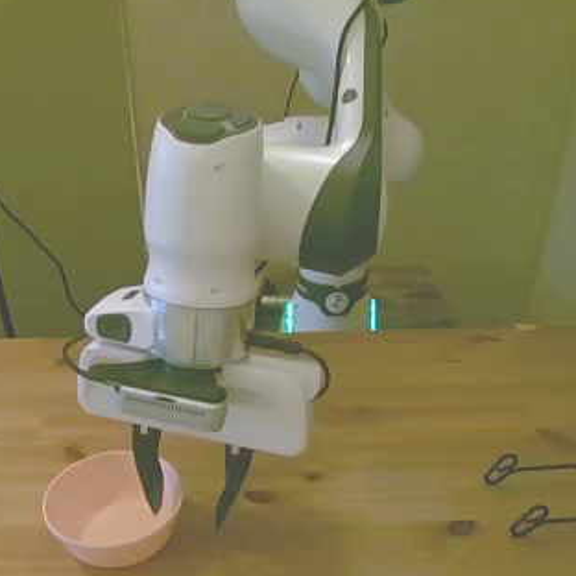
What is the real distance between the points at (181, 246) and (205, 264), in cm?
2.1
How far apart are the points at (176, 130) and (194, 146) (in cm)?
2.0
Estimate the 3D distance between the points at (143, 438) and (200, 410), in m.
0.069
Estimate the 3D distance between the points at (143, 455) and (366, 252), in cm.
25.5
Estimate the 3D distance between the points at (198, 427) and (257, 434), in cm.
5.0
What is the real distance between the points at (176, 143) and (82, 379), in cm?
21.8
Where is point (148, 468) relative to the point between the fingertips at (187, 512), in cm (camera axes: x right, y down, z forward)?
-3.3, -4.3, -2.3
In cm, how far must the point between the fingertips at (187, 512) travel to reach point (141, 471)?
5.9
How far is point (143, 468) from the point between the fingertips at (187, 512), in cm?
6.1
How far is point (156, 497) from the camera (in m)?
0.671
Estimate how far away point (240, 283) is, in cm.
53.6
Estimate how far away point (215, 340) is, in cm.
54.2
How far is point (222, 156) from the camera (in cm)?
48.3
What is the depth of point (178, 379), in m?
0.590
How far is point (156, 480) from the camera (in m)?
0.661
